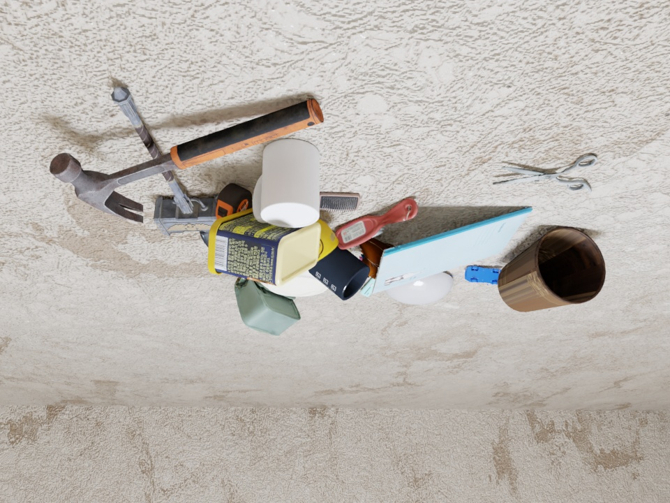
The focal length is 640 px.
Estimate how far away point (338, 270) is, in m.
1.05
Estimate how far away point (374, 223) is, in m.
1.00
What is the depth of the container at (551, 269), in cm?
114.1
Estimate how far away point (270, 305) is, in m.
1.24
